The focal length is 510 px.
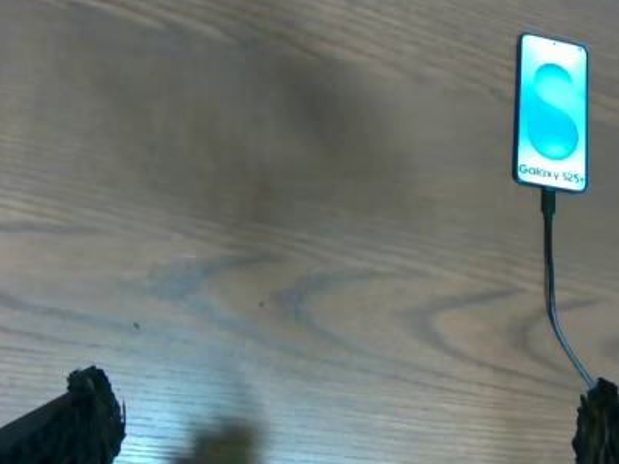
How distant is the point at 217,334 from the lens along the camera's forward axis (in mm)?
402

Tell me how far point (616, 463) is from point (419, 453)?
1.165 ft

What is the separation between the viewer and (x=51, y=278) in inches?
15.44

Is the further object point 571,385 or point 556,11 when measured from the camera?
point 556,11

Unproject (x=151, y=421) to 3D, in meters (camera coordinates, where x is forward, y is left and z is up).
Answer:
(0.384, 0.118, -0.142)

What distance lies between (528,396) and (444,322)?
0.100 meters

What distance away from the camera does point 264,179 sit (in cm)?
43.1

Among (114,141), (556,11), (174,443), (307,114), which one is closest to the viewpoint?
(174,443)

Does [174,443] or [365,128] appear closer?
[174,443]

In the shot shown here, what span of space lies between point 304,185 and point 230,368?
16.2 centimetres

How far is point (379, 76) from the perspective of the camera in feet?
1.532

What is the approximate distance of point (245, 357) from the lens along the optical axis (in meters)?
0.401

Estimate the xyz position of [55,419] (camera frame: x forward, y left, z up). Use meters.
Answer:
(0.085, 0.041, -0.031)

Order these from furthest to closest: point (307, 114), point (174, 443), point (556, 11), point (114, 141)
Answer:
point (556, 11)
point (307, 114)
point (114, 141)
point (174, 443)

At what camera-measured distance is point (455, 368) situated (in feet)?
1.385

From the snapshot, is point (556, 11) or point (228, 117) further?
point (556, 11)

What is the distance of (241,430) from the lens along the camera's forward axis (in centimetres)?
39.1

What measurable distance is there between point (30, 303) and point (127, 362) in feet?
0.274

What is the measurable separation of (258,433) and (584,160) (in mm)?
391

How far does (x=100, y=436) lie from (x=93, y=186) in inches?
13.51

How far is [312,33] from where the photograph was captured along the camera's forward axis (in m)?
0.466

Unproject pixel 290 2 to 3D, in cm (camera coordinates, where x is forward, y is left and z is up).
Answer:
(46.9, 1.6, 21.2)

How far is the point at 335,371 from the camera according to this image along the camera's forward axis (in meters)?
0.408
